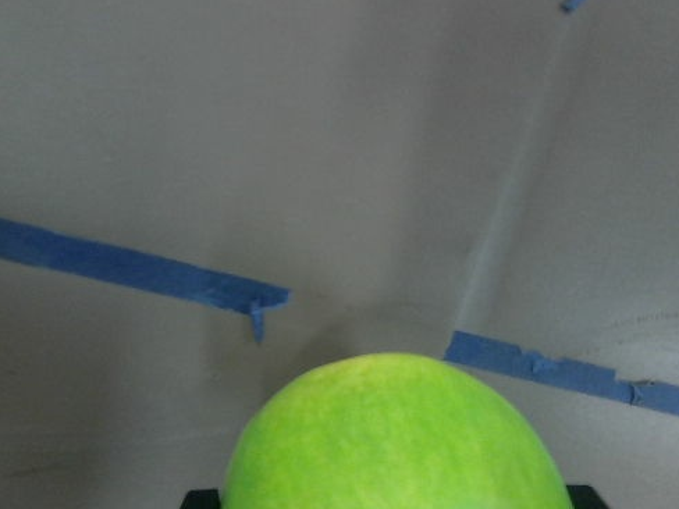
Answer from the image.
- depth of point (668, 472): 0.219 m
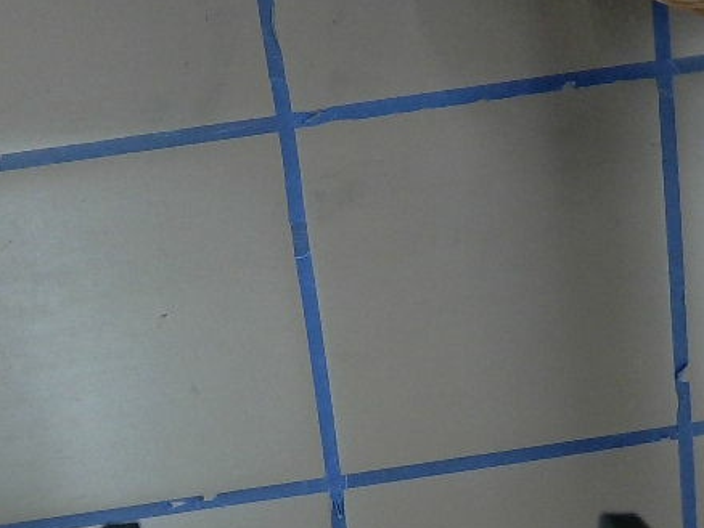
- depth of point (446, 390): 0.492 m
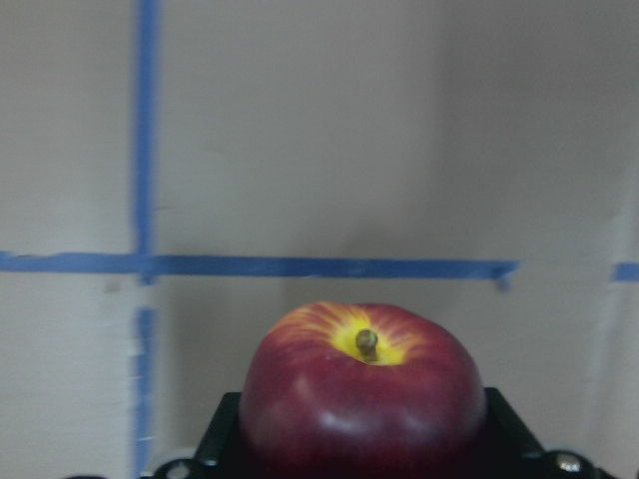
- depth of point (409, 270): 0.236 m
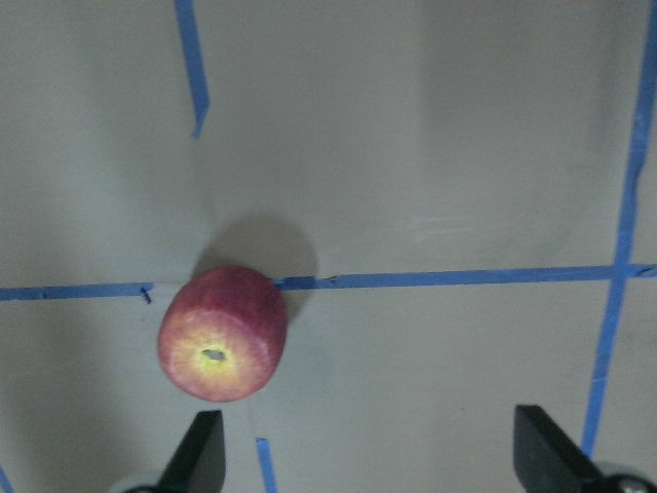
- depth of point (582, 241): 0.287 m
